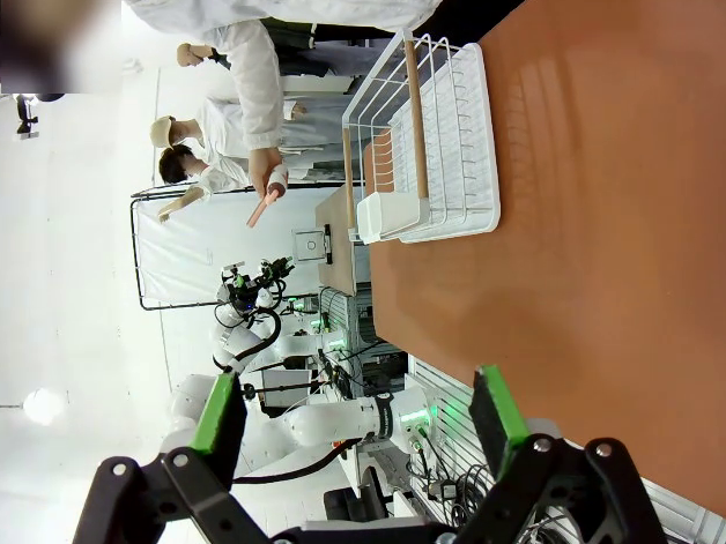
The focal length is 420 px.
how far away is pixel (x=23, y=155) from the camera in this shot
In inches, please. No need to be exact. 127in.
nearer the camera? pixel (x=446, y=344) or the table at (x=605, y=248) The table at (x=605, y=248).
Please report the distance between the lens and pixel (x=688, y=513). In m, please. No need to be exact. 0.32m.
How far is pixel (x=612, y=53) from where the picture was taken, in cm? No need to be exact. 36cm.
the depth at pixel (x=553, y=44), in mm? 455mm.
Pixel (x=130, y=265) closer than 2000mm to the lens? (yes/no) No.
